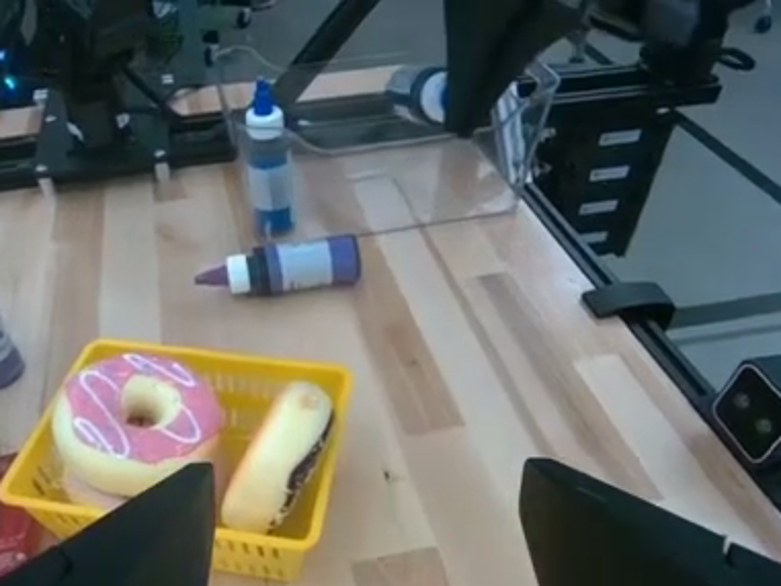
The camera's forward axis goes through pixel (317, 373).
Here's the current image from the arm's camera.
Tell me where the pink-iced donut is, measured from the fingertips: x, y, z in m, camera axes x right, y down, z forward.
-0.104, 0.004, 0.238
How far is the small white-and-blue bottle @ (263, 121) from the fingertips along the camera's axes (x right, y down, z forward)? Express x, y, z in m as the signed offset from the fingertips to it.
-0.049, -0.204, 0.376
